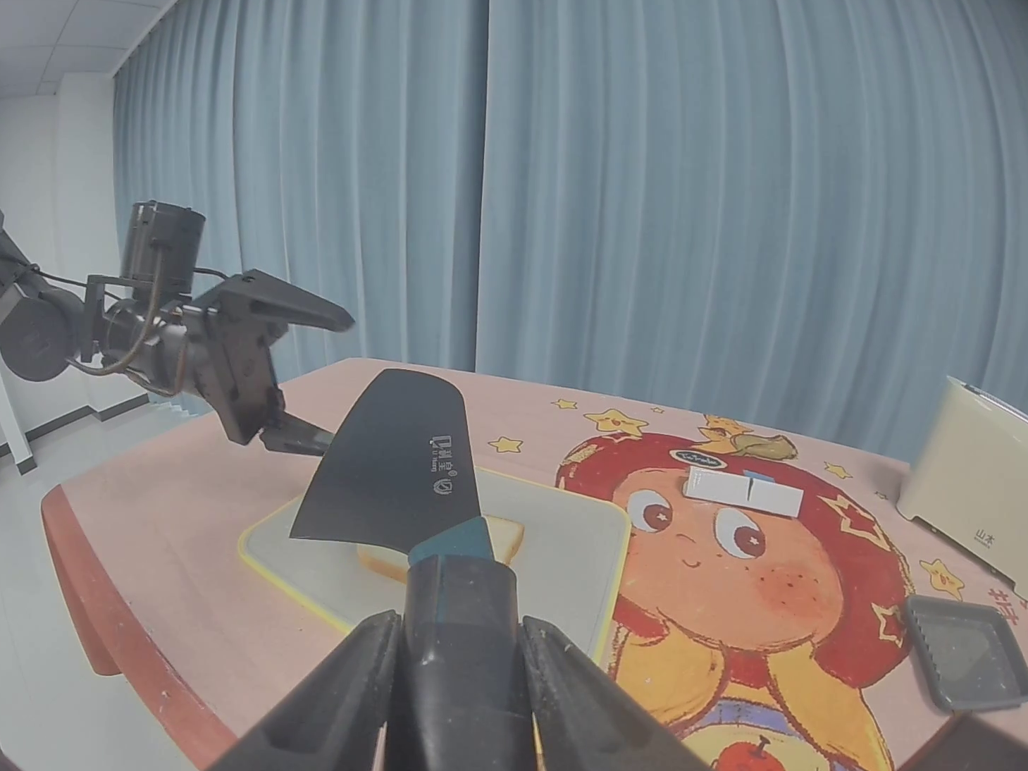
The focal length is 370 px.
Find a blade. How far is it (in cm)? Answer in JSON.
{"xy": [394, 480], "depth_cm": 12.7}
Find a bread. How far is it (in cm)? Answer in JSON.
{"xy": [507, 533], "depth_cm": 25.1}
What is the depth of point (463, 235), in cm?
97.3
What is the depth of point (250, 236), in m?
1.35
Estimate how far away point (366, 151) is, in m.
0.98
